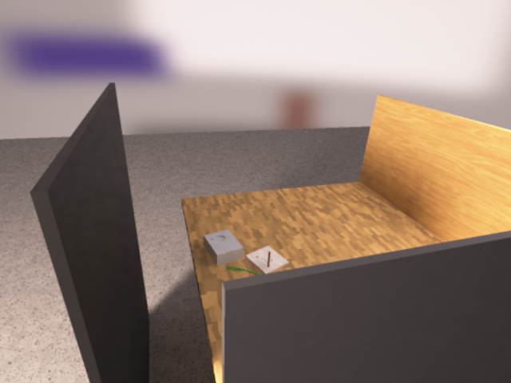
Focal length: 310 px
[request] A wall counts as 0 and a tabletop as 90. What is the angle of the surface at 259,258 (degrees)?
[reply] 89
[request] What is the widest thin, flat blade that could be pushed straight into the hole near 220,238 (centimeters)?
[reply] 4.1
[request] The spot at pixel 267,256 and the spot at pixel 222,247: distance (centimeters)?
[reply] 18.2
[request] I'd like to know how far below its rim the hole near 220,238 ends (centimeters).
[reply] 0.7
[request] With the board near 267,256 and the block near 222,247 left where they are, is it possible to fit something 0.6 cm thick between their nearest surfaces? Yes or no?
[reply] Yes.
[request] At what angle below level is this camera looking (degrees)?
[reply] 27
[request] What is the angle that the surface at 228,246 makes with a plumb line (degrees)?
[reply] 89
